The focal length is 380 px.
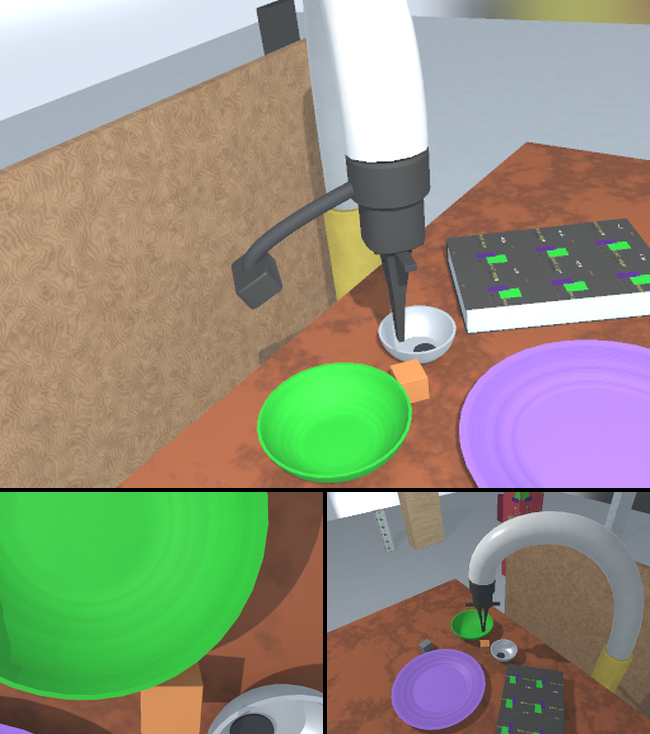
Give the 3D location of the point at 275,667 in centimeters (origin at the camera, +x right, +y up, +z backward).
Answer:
(6.3, -3.1, -21.5)

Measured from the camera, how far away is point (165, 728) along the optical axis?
192mm

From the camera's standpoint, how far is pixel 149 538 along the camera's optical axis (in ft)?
0.581

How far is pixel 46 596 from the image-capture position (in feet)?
0.610

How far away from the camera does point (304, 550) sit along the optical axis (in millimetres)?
187

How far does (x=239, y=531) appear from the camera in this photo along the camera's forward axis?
152mm

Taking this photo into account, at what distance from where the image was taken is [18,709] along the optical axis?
0.222 m

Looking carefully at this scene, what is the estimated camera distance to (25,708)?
0.727 ft

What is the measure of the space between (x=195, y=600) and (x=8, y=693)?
0.411ft

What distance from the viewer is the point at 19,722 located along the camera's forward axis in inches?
8.89

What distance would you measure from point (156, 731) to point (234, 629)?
67mm

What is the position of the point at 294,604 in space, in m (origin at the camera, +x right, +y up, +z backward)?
(0.068, 0.004, -0.199)

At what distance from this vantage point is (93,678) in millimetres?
177

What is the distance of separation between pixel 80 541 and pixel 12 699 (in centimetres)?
10.7

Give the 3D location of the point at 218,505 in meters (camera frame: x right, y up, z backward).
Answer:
(0.023, 0.044, -0.157)
